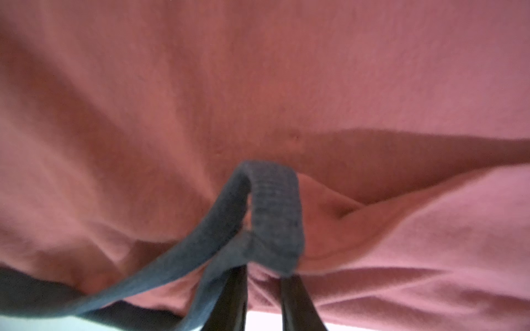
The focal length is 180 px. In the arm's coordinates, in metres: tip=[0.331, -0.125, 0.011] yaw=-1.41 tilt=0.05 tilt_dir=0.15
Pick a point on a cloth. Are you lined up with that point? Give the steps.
Cloth: pixel (376, 94)
Where the gripper would land: (262, 272)
Error right in the image ≈ 0.037 m
Error up in the image ≈ 0.080 m
Image right, in the arm's axes = (cos(yaw), sin(yaw)) = (cos(-1.41), sin(-1.41)) = (0.160, -0.987)
Image up, in the arm's axes = (-sin(yaw), cos(yaw)) = (0.987, 0.160)
Move = error right * image right + error up * image up = 0.037 * (0.160, -0.987) + 0.080 * (0.987, 0.160) = (0.085, -0.024) m
Target = tip + move = (0.331, -0.125) + (0.085, -0.024) = (0.416, -0.149) m
Distance to move = sqrt(0.085^2 + (-0.024)^2) = 0.088 m
Lined up (within 0.02 m)? 0.088 >= 0.02, so no
